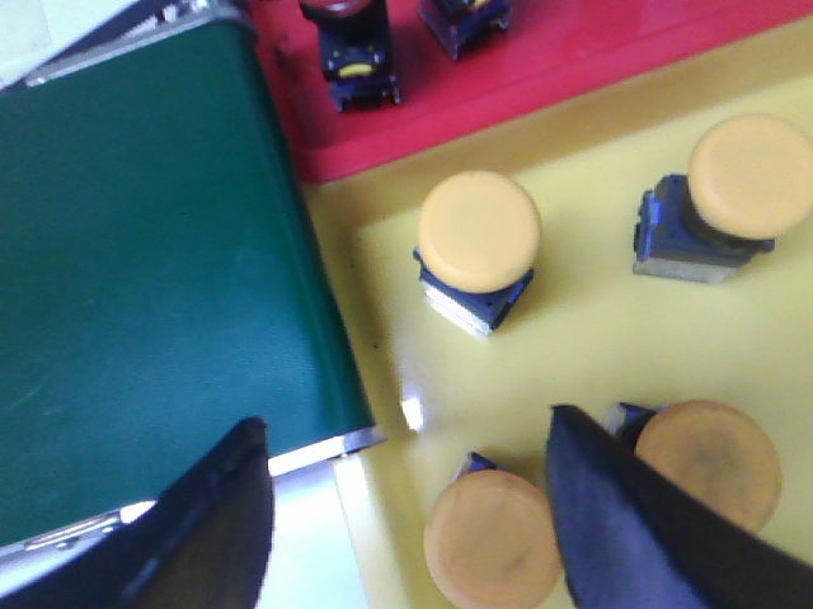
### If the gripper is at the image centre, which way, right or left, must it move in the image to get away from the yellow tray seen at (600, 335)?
Left.

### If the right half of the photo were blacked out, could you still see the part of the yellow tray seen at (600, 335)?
No.

